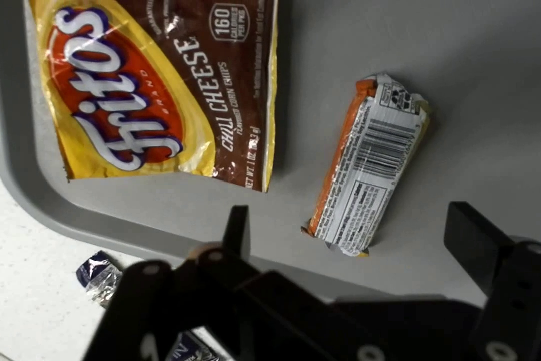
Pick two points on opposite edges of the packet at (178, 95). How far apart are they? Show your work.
Actual size ~ 12.0 cm
Edges: (45, 95), (274, 95)
Size in pixels = 274 - 45 = 229 px
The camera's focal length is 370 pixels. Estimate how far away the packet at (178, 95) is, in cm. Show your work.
Depth = focal length * actual size / size in pixels = 370 * 12.0 / 229 = 19.4 cm
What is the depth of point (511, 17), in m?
0.189
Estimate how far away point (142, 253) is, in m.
0.280
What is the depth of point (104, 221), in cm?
28.0
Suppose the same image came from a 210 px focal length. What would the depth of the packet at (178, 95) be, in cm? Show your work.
Depth = focal length * actual size / size in pixels = 210 * 12.0 / 229 = 11.0 cm
